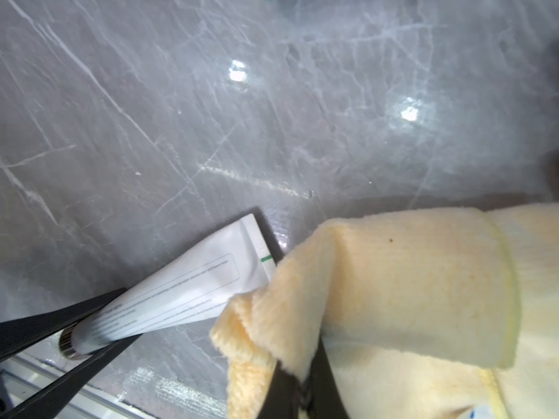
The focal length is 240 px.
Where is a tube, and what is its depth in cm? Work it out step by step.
Position in the image: (227, 265)
Endpoints: (152, 275), (183, 324)
Span in the image = √((183 - 152)² + (324 - 275)²) = 58 px
Actual span ≈ 3.3 cm
Depth = focal length · actual span / span in the image = 240 · 3.3 / 58 = 13.7 cm
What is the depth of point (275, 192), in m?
0.127
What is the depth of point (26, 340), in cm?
12.1
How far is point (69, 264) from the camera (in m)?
0.177
